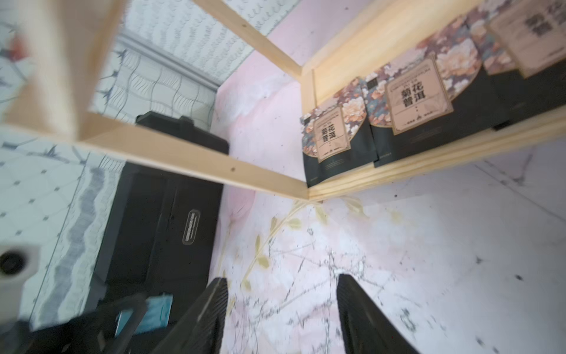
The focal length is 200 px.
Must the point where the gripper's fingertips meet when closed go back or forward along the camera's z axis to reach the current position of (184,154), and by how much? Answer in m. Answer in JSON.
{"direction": "forward", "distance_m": 0.040}

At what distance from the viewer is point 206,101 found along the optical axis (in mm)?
676

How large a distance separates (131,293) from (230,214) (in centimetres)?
18.8

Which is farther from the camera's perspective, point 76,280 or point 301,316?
point 76,280

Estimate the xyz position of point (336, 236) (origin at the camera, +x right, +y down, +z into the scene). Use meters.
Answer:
(0.059, 0.062, 0.207)

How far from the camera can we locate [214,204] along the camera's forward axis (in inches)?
16.81

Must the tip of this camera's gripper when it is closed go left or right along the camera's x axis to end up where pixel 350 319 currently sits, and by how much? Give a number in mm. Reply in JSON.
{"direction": "right", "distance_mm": 27}

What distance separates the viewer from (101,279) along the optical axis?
0.994ft

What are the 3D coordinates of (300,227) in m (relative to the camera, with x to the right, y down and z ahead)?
(0.025, 0.064, 0.248)

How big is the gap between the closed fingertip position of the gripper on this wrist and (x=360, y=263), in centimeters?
11.7

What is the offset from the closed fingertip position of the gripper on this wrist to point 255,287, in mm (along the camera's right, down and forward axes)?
(-36, 103, 192)

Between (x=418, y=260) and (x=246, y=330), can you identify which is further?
(x=246, y=330)

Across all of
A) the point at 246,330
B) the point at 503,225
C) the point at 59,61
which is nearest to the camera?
the point at 59,61

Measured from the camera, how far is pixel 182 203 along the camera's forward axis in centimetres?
38.0

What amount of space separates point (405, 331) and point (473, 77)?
0.564 feet

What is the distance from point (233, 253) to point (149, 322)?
0.535 feet

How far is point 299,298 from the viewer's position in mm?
225

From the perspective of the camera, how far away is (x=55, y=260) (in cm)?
40.9

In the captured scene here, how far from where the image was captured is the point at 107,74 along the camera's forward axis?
0.51m

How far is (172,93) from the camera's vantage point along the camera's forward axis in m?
0.60

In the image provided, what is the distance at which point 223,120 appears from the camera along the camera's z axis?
1.771ft

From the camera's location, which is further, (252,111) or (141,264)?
(252,111)

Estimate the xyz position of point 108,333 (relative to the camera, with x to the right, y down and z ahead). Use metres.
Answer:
(-0.168, 0.146, 0.193)

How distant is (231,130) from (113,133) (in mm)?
382

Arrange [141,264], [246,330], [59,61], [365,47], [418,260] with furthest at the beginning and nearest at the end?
1. [141,264]
2. [246,330]
3. [365,47]
4. [418,260]
5. [59,61]

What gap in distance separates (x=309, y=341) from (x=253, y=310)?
10.3cm

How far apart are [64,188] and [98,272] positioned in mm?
249
